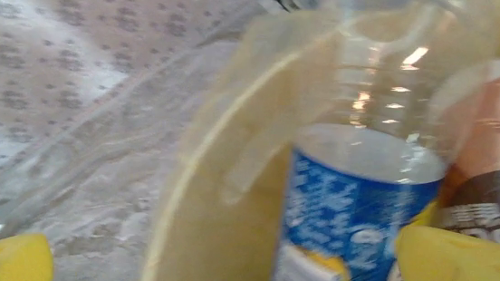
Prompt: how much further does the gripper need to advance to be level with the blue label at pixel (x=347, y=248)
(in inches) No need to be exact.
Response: 1 inch in the pointing direction.

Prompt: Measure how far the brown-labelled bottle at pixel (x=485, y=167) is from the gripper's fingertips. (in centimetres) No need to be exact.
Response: About 10 centimetres from the brown-labelled bottle at pixel (x=485, y=167).

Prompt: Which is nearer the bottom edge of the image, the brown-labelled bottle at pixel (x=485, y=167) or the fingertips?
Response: The fingertips are nearer the bottom of the image than the brown-labelled bottle at pixel (x=485, y=167).

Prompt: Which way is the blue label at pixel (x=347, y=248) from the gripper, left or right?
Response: Should be right.

